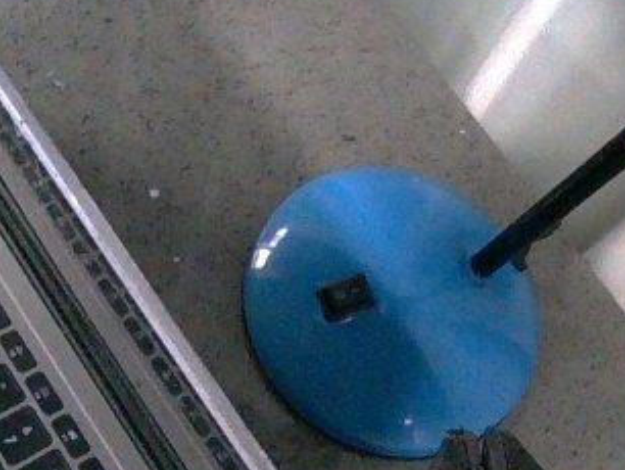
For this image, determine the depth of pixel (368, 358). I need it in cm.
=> approximately 33.5cm
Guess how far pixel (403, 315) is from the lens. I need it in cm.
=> approximately 34.4cm
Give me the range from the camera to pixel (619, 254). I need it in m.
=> approximately 0.406m
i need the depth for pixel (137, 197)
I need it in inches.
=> approximately 14.4in
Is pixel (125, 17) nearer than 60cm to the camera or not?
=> yes
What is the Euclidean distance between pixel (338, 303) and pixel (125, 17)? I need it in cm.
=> approximately 18.7cm
